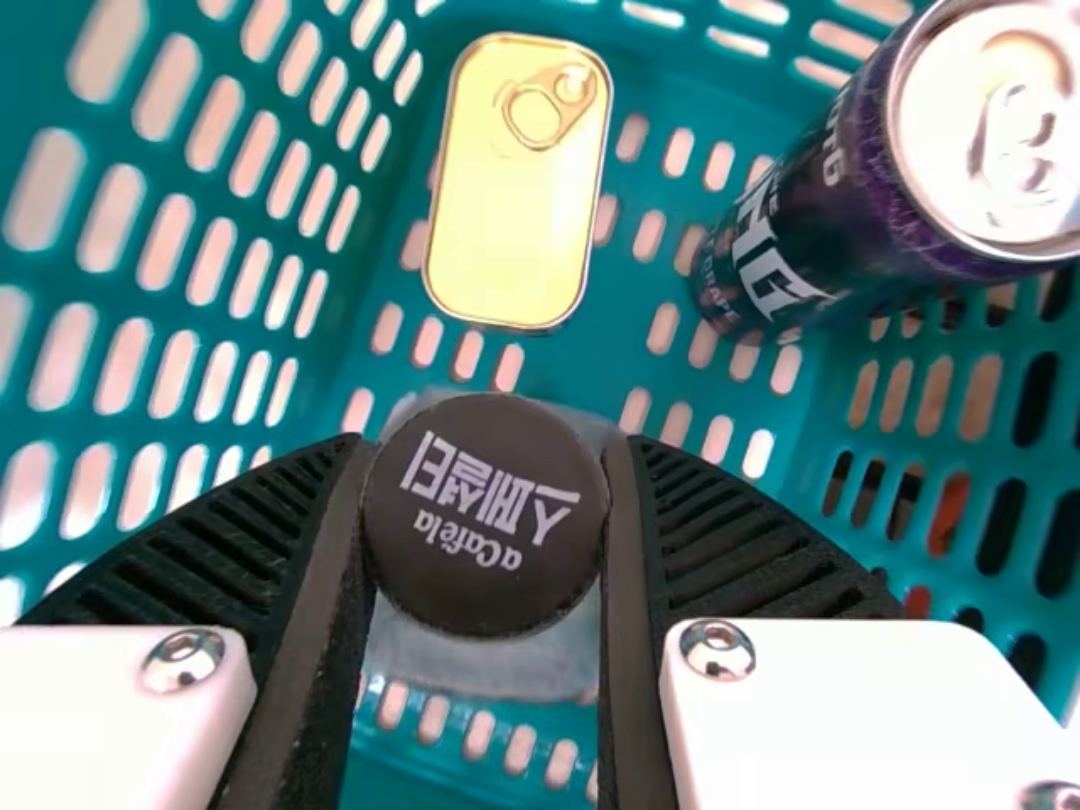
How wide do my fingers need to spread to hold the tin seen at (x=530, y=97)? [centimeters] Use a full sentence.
Width-wise, the tin seen at (x=530, y=97) comes in at 5.5 centimeters.
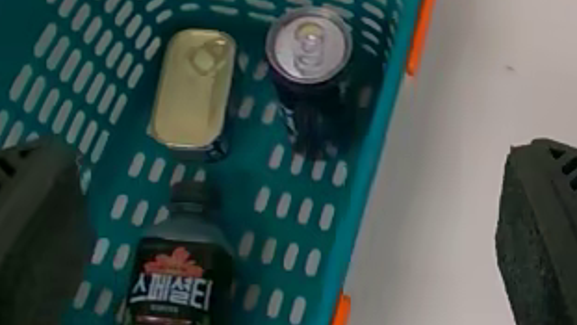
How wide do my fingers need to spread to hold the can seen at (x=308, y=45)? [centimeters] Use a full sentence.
Width-wise, the can seen at (x=308, y=45) comes in at 4.8 centimeters.
